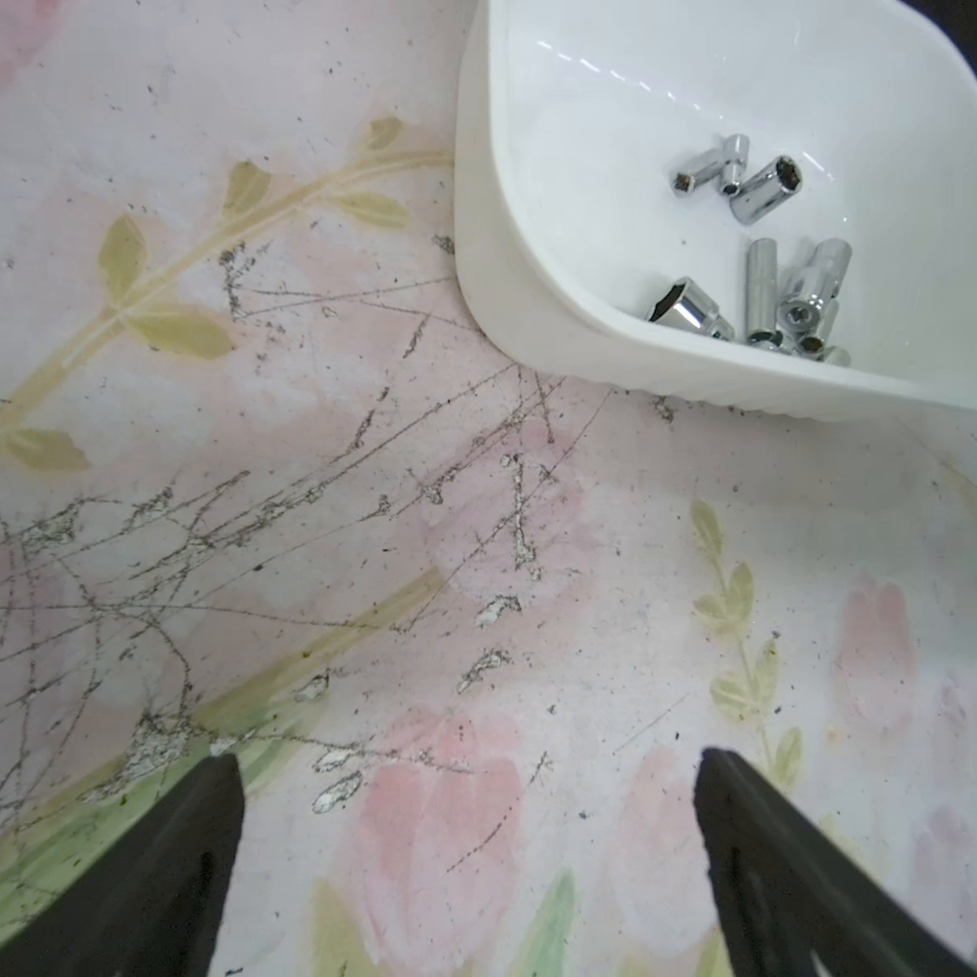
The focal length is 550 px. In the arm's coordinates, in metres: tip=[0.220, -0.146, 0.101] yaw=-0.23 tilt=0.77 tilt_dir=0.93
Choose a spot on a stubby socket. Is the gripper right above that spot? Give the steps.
Stubby socket: pixel (687, 310)
Going straight down, the gripper lands at: (372, 705)
Gap right in the image ≈ 0.119 m
Gap up in the image ≈ 0.139 m
Image right, in the arm's axes = (cos(yaw), sin(yaw)) = (cos(-0.23), sin(-0.23)) = (0.974, -0.228)
Image up, in the arm's axes = (-sin(yaw), cos(yaw)) = (0.228, 0.974)
Move = gap right × image right + gap up × image up = 0.119 × (0.974, -0.228) + 0.139 × (0.228, 0.974) = (0.148, 0.108) m
Goal = tip + move = (0.220, -0.146) + (0.148, 0.108) = (0.368, -0.038) m
Distance to move = √(0.148² + 0.108²) = 0.183 m
Lined up (within 0.02 m)? 0.183 ≥ 0.02, so no
